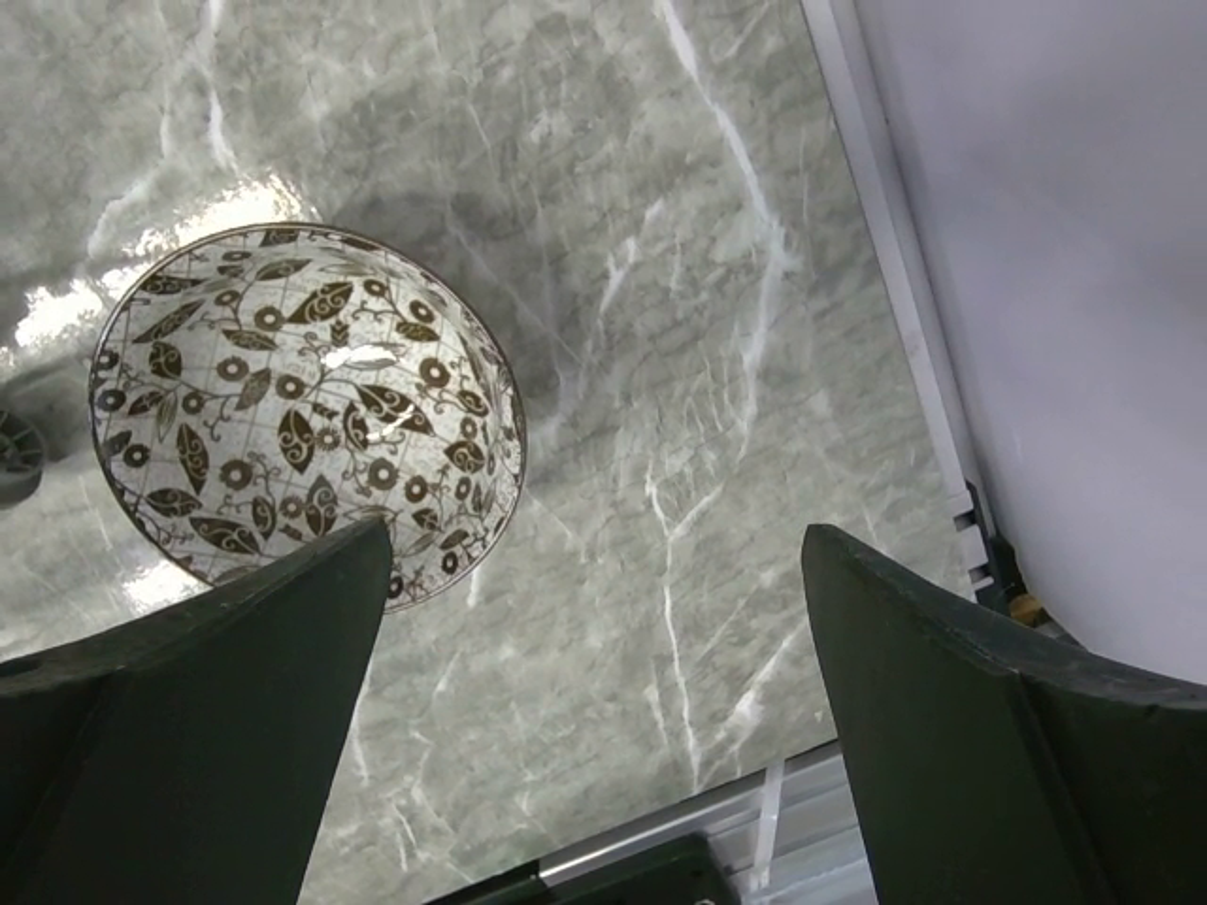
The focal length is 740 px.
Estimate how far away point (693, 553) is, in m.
0.30
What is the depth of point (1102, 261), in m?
0.20
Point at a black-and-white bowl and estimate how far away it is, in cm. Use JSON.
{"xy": [304, 425], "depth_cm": 25.1}
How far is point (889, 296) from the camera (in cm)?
27.0
